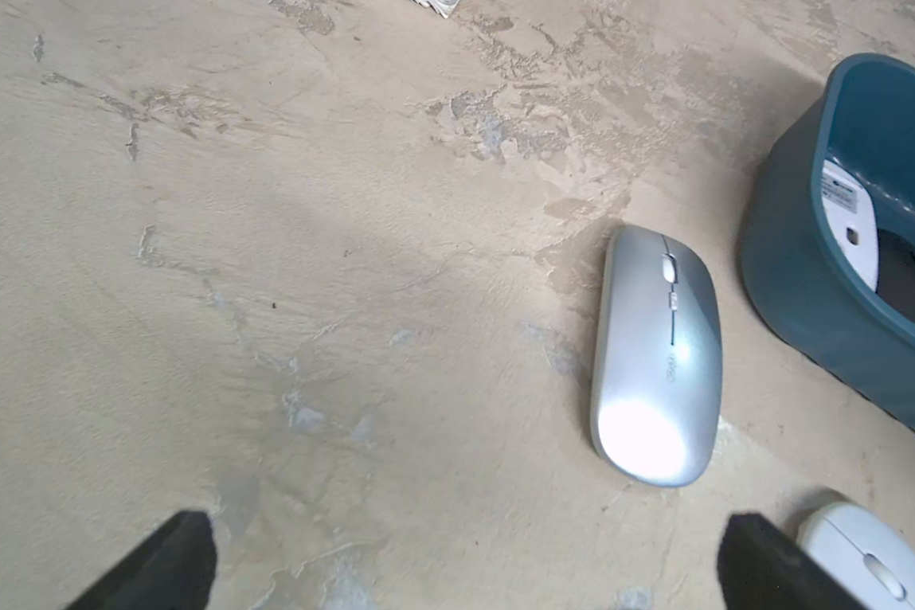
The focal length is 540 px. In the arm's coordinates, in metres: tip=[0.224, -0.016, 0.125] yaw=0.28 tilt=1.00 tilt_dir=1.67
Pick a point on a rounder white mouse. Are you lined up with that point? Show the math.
Rounder white mouse: at (846, 538)
Where the gripper would land, going straight down: (388, 544)
Offset right in the picture ≈ 0.185 m
Offset up in the picture ≈ 0.002 m
Picture right, in the arm's axes = (cos(yaw), sin(yaw)) = (cos(0.28), sin(0.28)) = (0.961, 0.276)
Picture up, in the arm's axes = (-sin(yaw), cos(yaw)) = (-0.276, 0.961)
Move = offset right * picture right + offset up * picture up = 0.185 * (0.961, 0.276) + 0.002 * (-0.276, 0.961) = (0.177, 0.053) m
Target = tip + move = (0.224, -0.016) + (0.177, 0.053) = (0.401, 0.037) m
Length of the move = sqrt(0.177^2 + 0.053^2) = 0.185 m
Lined up (within 0.02 m)? 0.185 >= 0.02, so no
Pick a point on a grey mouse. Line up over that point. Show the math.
Grey mouse: at (654, 409)
Where the gripper would land, going straight down: (388, 544)
Offset right in the picture ≈ 0.098 m
Offset up in the picture ≈ 0.044 m
Picture right, in the arm's axes = (cos(yaw), sin(yaw)) = (cos(0.28), sin(0.28)) = (0.961, 0.276)
Picture up, in the arm's axes = (-sin(yaw), cos(yaw)) = (-0.276, 0.961)
Move = offset right * picture right + offset up * picture up = 0.098 * (0.961, 0.276) + 0.044 * (-0.276, 0.961) = (0.082, 0.069) m
Target = tip + move = (0.224, -0.016) + (0.082, 0.069) = (0.306, 0.053) m
Length of the move = sqrt(0.082^2 + 0.069^2) = 0.107 m
Lined up before the move (within 0.02 m)? 0.107 >= 0.02, so no
